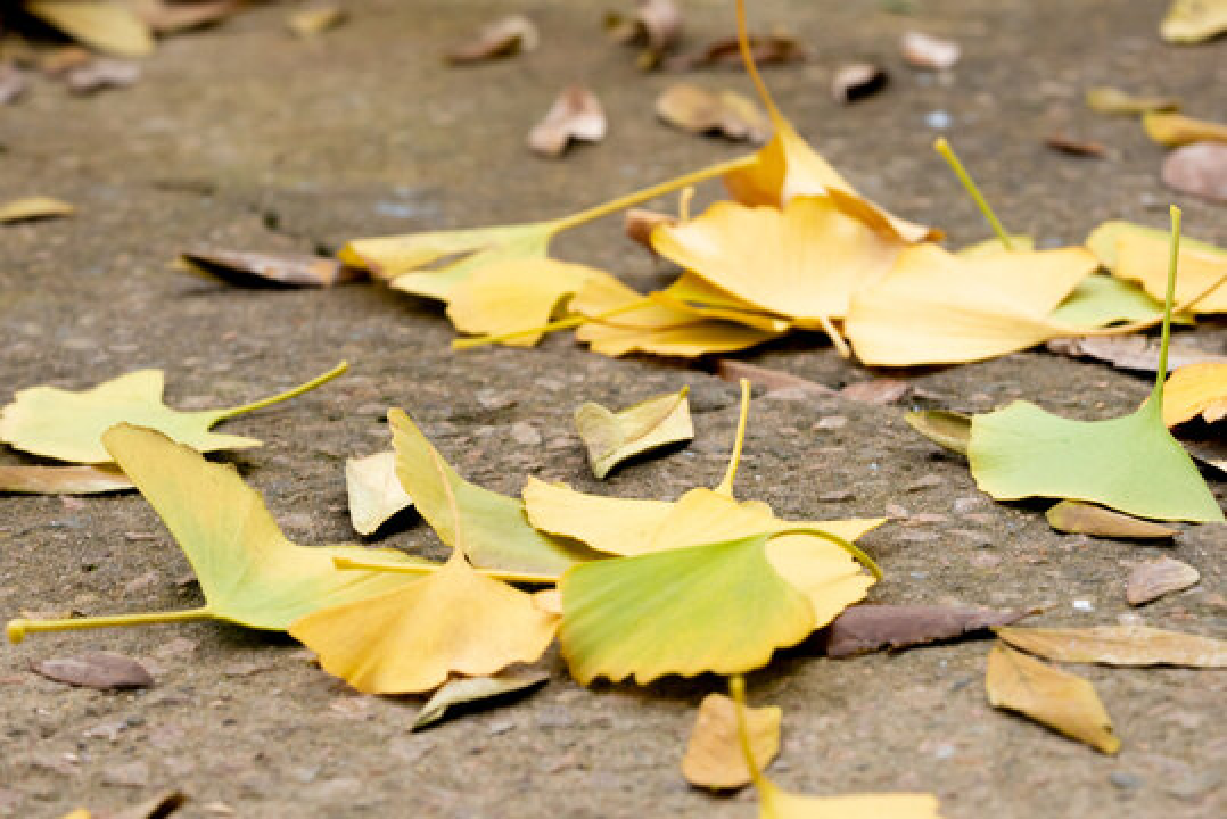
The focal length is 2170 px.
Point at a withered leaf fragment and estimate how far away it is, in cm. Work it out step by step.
Pixel: (907, 626)
Opposite edges: (827, 635), (1027, 613)
Span in pixels = √((1027 − 827)² + (635 − 613)²) = 201 px
Physical span ≈ 4.0 cm
Distance from the camera = focal length × physical span / span in pixels = 2170 × 4.0 / 201 = 43.2 cm
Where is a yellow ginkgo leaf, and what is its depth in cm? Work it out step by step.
Pixel: (429, 631)
Opposite edges: (294, 638), (556, 617)
Span in pixels = √((556 − 294)² + (638 − 617)²) = 263 px
Physical span ≈ 5.2 cm
Distance from the camera = focal length × physical span / span in pixels = 2170 × 5.2 / 263 = 42.9 cm
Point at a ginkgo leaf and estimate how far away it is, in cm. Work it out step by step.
Pixel: (226, 542)
Opposite edges: (108, 447), (394, 588)
Span in pixels = √((394 − 108)² + (588 − 447)²) = 319 px
Physical span ≈ 6.7 cm
Distance from the camera = focal length × physical span / span in pixels = 2170 × 6.7 / 319 = 45.6 cm
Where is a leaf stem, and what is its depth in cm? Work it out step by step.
Pixel: (438, 567)
Opposite edges: (333, 563), (556, 578)
Span in pixels = √((556 − 333)² + (578 − 563)²) = 224 px
Physical span ≈ 4.6 cm
Distance from the camera = focal length × physical span / span in pixels = 2170 × 4.6 / 224 = 44.6 cm
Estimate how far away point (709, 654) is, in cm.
41.0
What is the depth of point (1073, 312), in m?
0.581
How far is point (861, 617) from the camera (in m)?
0.437
